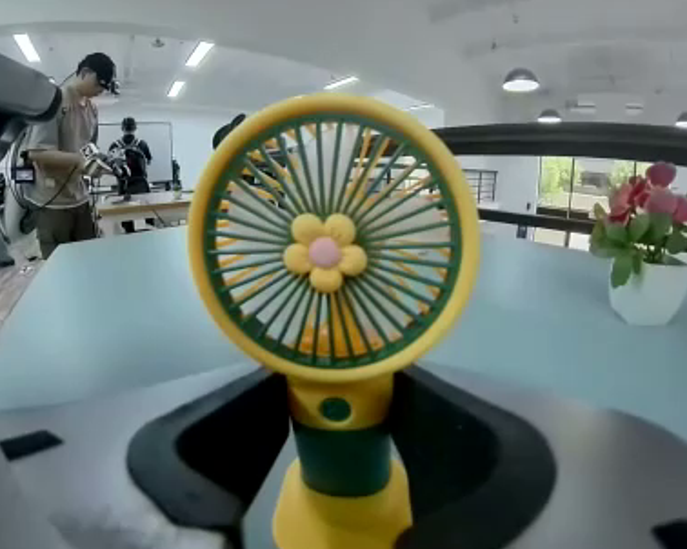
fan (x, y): 331,248
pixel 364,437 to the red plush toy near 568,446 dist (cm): Not in frame
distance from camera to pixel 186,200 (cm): 138
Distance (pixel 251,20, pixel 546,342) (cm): 295
